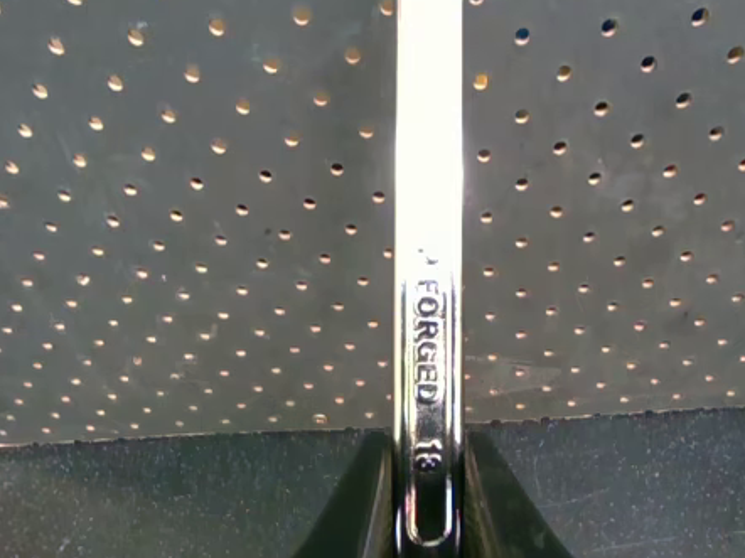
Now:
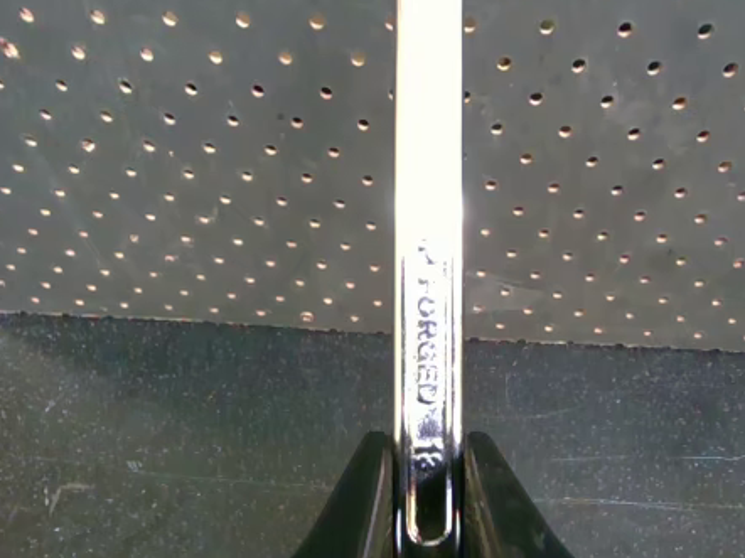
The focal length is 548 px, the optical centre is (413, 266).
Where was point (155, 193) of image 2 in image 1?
[153, 316]
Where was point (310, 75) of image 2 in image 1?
[292, 188]
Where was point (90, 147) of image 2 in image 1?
[84, 281]
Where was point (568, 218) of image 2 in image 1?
[574, 293]
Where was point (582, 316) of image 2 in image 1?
[604, 387]
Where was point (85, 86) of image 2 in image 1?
[74, 225]
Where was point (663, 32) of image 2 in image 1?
[640, 107]
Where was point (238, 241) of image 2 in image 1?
[241, 353]
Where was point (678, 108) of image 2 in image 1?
[669, 176]
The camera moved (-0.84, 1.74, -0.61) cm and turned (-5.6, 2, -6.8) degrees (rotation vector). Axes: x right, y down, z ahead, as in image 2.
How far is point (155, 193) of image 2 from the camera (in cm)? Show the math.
Match in image 1: (153, 316)
Lens distortion: small
Without the rotation = (153, 316) rotated by (5.6, -2, 6.8) degrees = (129, 230)
Disparity in y = 230 - 193 = 37 px
Pixels from centre = 230 - 266 = -36 px
Depth = (focal length × move down - pixels from centre × move ahead) / disparity = (548 × 1.74 - (-36) × (-0.61)) / 37 = (953.52 - 21.96) / 37 = 931.56 / 37 = 25.2 cm
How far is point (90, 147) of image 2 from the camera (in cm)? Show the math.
Match in image 1: (84, 281)
Lens distortion: small
Without the rotation = (84, 281) rotated by (5.6, -2, 6.8) degrees = (59, 186)
Disparity in y = 186 - 147 = 39 px
Pixels from centre = 186 - 266 = -80 px
Depth = (focal length × move down - pixels from centre × move ahead) / disparity = (548 × 1.74 - (-80) × (-0.61)) / 39 = (953.52 - 48.8) / 39 = 904.72 / 39 = 23.2 cm
